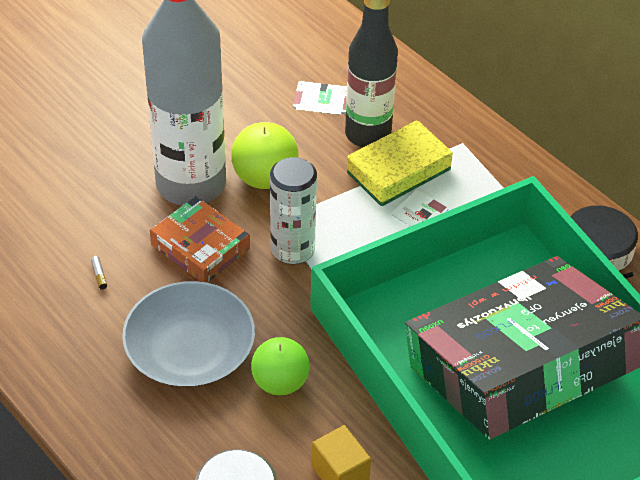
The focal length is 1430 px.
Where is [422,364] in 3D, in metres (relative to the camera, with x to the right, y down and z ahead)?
(0.112, 0.136, 1.559)

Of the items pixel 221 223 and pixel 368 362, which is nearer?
pixel 368 362

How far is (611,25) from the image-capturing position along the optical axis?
2.06 m

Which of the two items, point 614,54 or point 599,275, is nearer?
point 599,275

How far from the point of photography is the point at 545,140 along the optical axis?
231.6cm

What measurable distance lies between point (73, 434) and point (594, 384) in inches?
21.93

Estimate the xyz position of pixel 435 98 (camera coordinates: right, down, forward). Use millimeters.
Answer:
(152, -187, 1890)

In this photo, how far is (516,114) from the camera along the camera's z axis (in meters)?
2.34

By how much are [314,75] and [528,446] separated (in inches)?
24.78

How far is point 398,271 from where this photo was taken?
1673 millimetres

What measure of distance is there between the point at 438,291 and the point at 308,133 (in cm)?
30.5

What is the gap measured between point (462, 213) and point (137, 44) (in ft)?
1.83

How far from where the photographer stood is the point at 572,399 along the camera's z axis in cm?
150.5

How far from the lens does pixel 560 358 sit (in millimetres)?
1471

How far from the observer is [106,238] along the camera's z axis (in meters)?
1.72

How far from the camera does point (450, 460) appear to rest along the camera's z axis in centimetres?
143.1

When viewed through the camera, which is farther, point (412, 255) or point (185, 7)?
point (412, 255)
